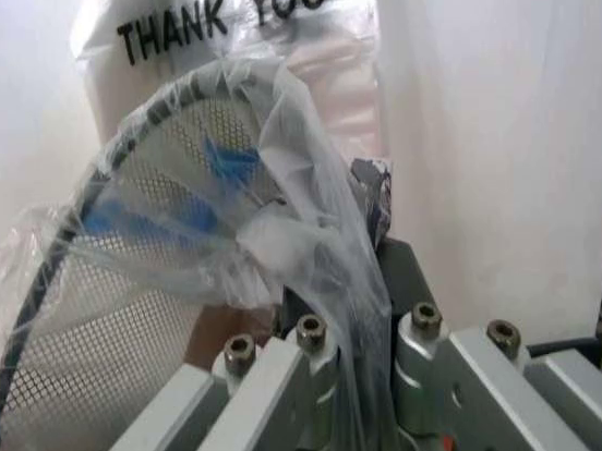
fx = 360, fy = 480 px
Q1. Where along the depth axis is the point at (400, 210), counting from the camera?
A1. 49.1 cm.

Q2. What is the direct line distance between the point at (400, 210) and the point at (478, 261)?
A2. 13.0 cm.

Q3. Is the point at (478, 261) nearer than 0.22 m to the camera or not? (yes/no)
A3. No.

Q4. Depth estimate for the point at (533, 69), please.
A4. 43.4 cm.

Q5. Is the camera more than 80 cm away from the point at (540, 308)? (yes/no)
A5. No.

